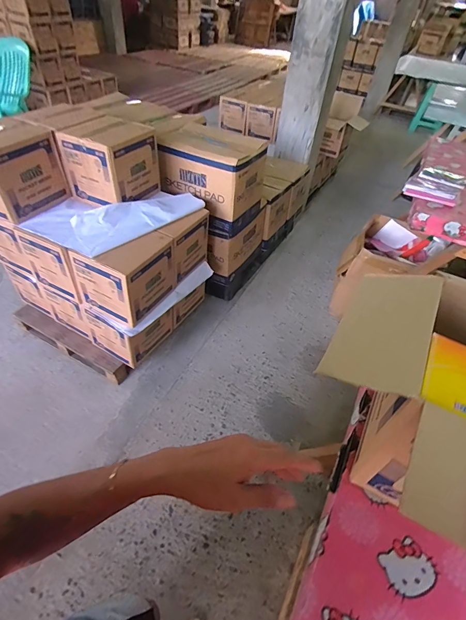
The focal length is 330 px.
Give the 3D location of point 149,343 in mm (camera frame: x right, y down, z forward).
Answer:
(-430, 174, 1725)

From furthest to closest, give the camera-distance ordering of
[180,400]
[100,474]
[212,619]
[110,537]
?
[180,400], [110,537], [212,619], [100,474]

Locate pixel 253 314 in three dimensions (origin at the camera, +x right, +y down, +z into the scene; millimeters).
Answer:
(134, 29, 2203)

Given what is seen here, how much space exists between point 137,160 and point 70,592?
1713mm

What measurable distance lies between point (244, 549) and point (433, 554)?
95.3cm

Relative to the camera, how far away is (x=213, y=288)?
7.423 feet

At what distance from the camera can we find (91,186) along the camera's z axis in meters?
1.57

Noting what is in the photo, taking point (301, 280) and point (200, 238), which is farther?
point (301, 280)

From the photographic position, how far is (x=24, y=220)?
147.7 centimetres

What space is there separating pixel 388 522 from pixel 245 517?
3.123ft

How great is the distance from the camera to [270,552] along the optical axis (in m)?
1.31

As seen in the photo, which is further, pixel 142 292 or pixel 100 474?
pixel 142 292

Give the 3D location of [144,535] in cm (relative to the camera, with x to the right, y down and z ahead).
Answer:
(-34.6, 88.7, 131.3)

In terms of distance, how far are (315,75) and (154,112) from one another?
1.20 metres

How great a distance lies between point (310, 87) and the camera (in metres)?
2.42

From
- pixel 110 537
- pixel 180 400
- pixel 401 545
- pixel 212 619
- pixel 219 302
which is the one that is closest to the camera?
pixel 401 545

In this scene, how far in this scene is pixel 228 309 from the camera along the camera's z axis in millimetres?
2206

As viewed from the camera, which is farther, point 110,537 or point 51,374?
point 51,374

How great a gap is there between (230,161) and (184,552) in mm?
1725

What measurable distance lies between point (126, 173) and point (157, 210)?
20.1 centimetres

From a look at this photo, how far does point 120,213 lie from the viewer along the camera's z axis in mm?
1485

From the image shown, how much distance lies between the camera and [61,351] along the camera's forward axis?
189.1 centimetres

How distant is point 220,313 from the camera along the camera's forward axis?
7.140ft
